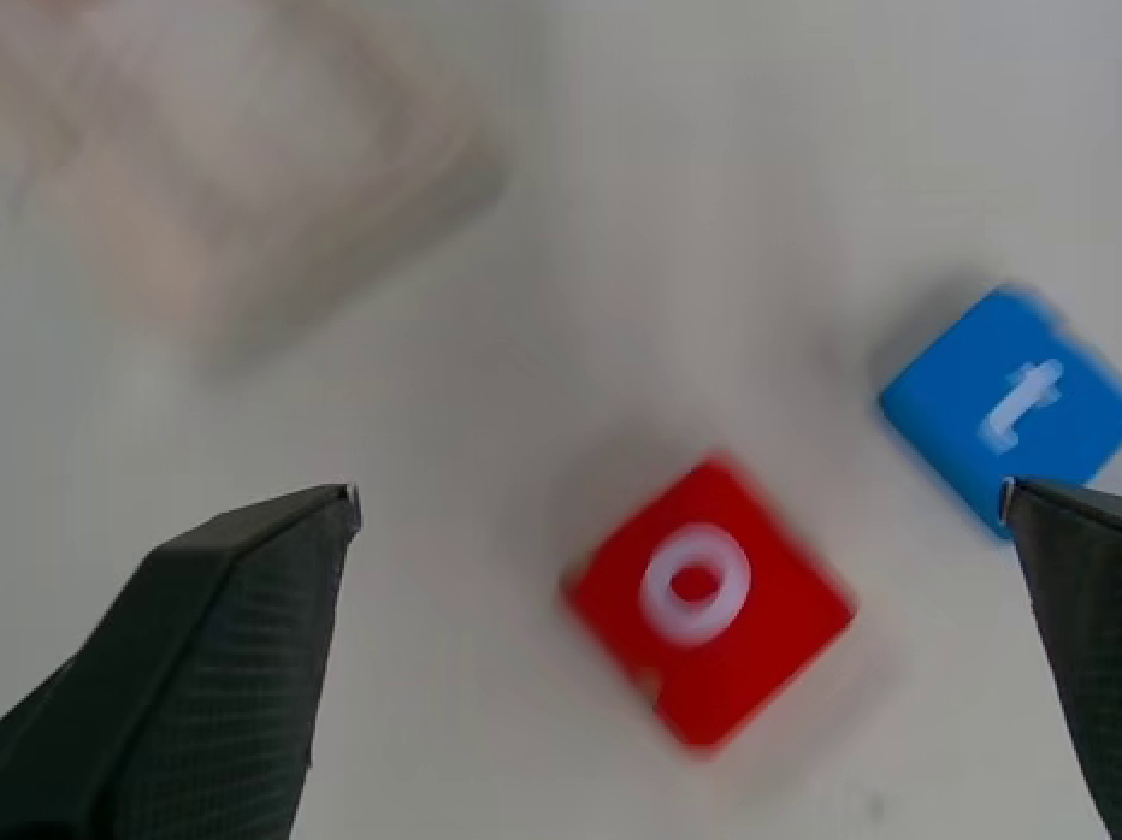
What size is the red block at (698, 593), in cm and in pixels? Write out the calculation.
Actual size ≈ 3.2 cm
Edges: (631, 517), (781, 687)
Size in the image = sqrt((781 - 631)^2 + (687 - 517)^2) = 227 px
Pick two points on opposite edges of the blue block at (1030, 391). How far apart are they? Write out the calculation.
Actual size ≈ 3.1 cm
Edges: (943, 475), (1081, 344)
Size in the image = sqrt((1081 - 943)^2 + (475 - 344)^2) = 190 px
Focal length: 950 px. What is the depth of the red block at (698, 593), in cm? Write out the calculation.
Depth = focal length * actual size / size in the image = 950 * 3.2 / 227 = 13.4 cm
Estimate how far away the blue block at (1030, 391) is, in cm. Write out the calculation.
Depth = focal length * actual size / size in the image = 950 * 3.1 / 190 = 15.5 cm
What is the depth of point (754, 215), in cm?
16.2
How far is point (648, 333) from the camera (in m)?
0.15
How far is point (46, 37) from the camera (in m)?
0.16
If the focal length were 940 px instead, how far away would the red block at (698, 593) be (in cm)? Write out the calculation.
Depth = focal length * actual size / size in the image = 940 * 3.2 / 227 = 13.3 cm
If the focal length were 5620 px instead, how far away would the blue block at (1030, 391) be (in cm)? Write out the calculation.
Depth = focal length * actual size / size in the image = 5620 * 3.1 / 190 = 91.7 cm
